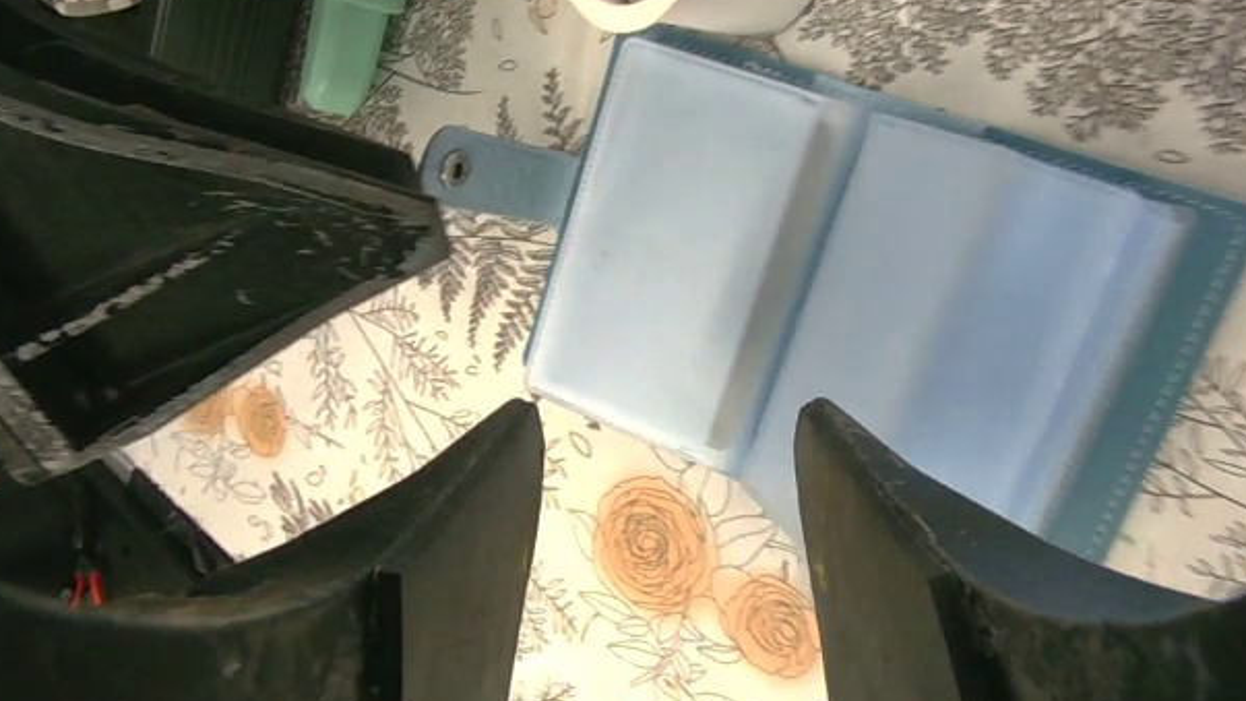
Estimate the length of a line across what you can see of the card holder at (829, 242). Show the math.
Actual size ≈ 10.1 cm
Edge pixels: (750, 488), (873, 93)
Apparent size = √((873 - 750)² + (488 - 93)²) = 414 px
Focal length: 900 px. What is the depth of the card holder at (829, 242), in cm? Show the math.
Distance from the camera = focal length · actual size / apparent size = 900 · 10.1 / 414 = 22.0 cm
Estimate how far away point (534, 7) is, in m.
0.265
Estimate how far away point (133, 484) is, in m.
0.386
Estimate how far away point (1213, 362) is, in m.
0.182
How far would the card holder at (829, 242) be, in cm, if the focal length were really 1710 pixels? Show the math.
Distance from the camera = focal length · actual size / apparent size = 1710 · 10.1 / 414 = 41.7 cm
